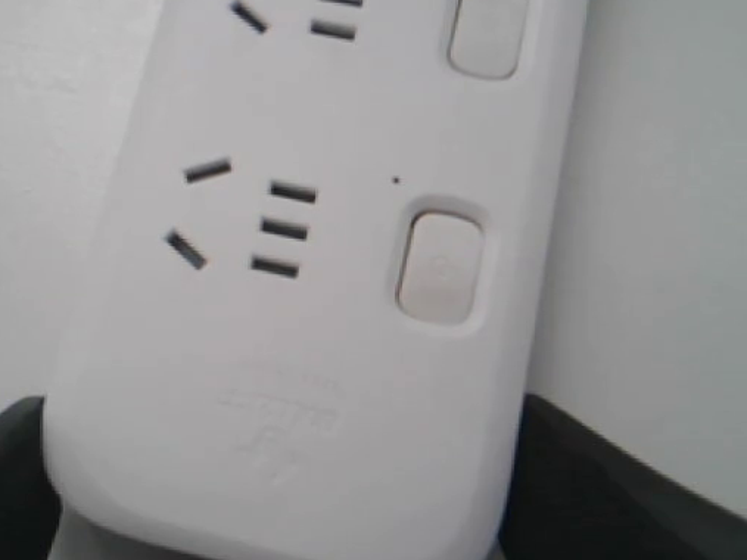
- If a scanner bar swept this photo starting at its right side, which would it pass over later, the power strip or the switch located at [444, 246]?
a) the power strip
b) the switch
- a)
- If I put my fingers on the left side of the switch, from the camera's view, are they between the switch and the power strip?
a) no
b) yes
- b)
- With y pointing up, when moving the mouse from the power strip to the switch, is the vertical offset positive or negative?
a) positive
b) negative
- a)
